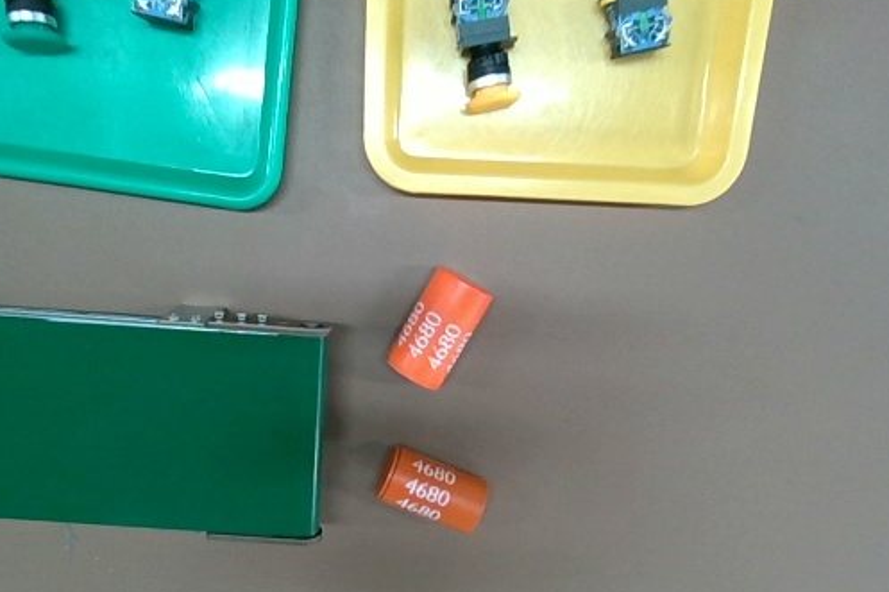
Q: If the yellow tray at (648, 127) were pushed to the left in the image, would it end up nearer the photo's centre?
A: yes
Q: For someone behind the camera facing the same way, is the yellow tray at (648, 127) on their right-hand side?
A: yes
